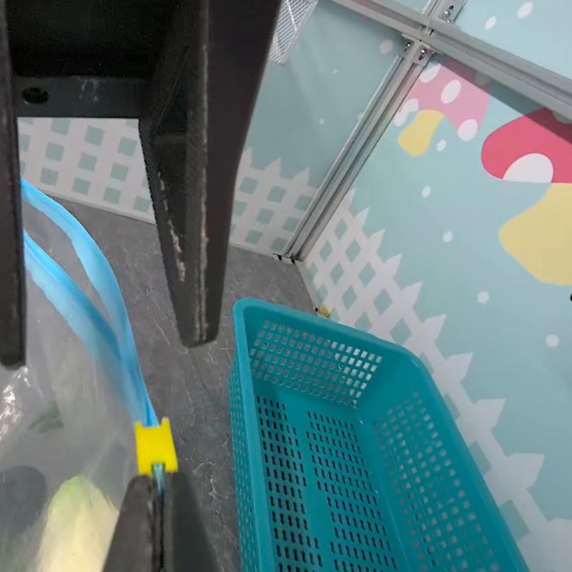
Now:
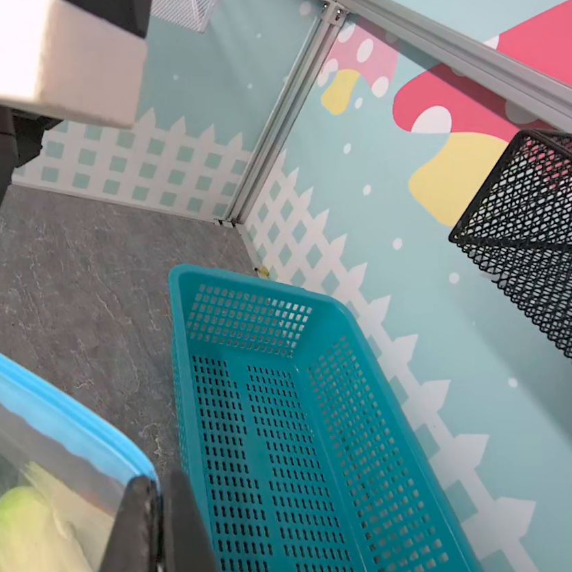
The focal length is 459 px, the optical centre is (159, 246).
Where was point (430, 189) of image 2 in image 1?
[525, 242]
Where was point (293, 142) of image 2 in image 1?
[363, 181]
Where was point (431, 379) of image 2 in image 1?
[521, 451]
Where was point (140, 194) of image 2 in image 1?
hidden
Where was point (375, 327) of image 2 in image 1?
[452, 386]
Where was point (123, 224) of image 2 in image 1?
hidden
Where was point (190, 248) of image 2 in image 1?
[249, 281]
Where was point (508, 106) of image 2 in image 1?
out of view
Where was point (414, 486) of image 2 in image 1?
out of view
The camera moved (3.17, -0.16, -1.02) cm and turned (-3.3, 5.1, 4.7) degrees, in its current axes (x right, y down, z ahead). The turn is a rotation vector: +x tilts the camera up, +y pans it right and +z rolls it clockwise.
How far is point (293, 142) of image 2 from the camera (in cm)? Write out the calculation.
Same point in image 1: (363, 181)
Lens distortion: small, but non-square pixels can throw off triangulation
Depth by eye ≈ 84.5 cm
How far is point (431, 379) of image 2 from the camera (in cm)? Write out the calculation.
Same point in image 1: (521, 451)
Lens distortion: small, but non-square pixels can throw off triangulation
Depth by eye ≈ 51.9 cm
